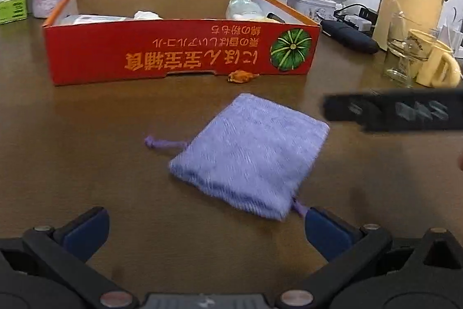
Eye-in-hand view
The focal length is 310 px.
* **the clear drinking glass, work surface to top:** 9.0 cm
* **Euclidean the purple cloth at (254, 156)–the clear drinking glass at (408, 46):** 38.6 cm
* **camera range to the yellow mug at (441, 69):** 40.3 cm
